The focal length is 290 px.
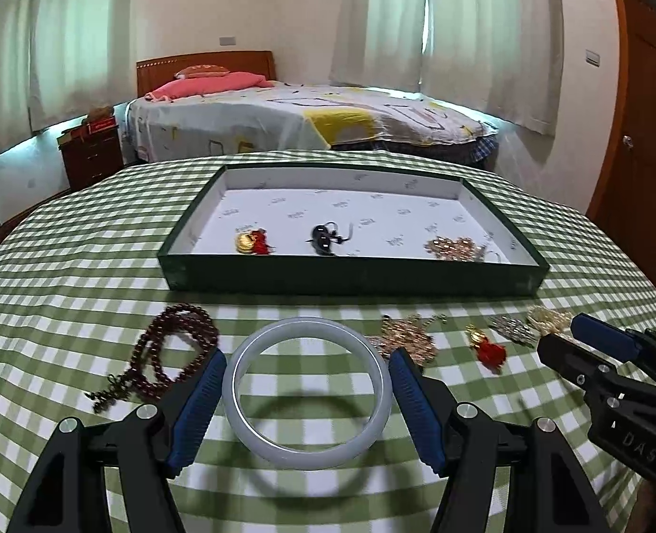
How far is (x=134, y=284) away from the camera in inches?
8.13

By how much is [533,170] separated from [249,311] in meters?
1.830

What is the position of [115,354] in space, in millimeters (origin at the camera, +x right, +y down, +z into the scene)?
(-141, 58, 151)

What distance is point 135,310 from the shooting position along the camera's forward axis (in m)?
0.184

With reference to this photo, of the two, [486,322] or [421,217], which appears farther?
[421,217]

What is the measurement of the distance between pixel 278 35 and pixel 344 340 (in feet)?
10.341

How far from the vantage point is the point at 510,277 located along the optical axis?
0.695 ft

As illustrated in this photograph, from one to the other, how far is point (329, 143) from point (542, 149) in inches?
57.28

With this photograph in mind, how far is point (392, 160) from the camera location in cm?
58.1

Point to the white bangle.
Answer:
(307, 453)

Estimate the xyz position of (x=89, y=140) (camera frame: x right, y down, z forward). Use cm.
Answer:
(-157.0, -87.9, 133.6)

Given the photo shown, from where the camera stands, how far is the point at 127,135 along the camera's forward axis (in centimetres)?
169.1

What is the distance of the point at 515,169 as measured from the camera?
1437 millimetres

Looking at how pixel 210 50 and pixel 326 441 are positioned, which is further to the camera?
pixel 210 50

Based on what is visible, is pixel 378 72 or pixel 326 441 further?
pixel 378 72

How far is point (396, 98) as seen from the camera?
144.4 cm

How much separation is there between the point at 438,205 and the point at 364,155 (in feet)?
0.898

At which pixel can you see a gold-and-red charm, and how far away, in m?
(253, 242), 0.249 m

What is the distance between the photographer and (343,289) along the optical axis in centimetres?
21.0

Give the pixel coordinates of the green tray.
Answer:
(346, 277)
